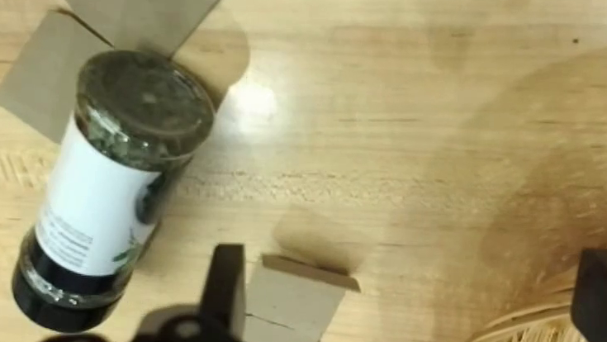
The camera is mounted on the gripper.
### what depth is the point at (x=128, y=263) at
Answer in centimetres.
23.9

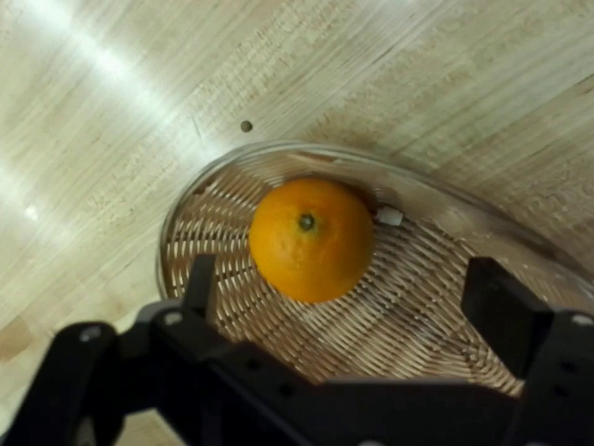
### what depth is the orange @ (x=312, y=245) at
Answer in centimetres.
19.3

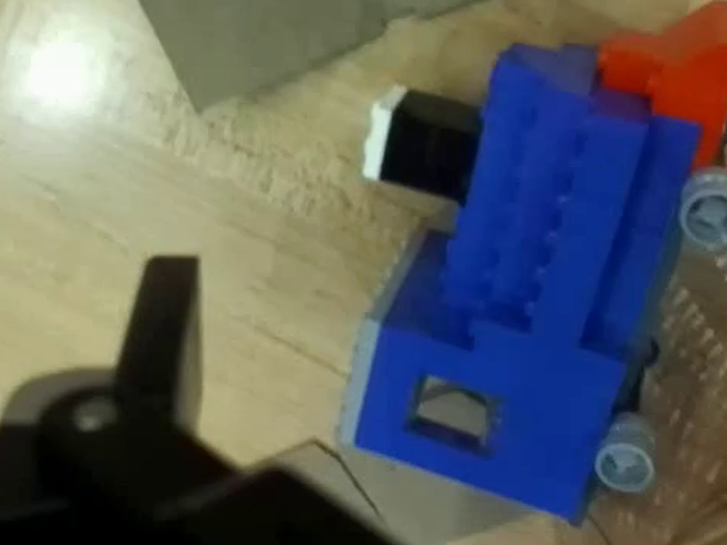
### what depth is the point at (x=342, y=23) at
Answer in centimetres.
24.9

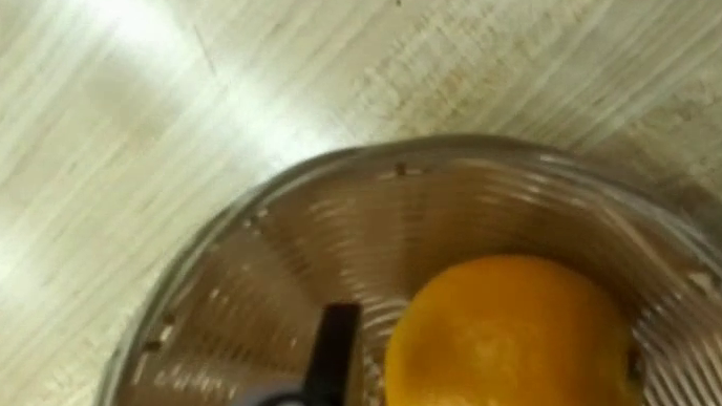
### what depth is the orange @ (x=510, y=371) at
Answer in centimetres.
16.4

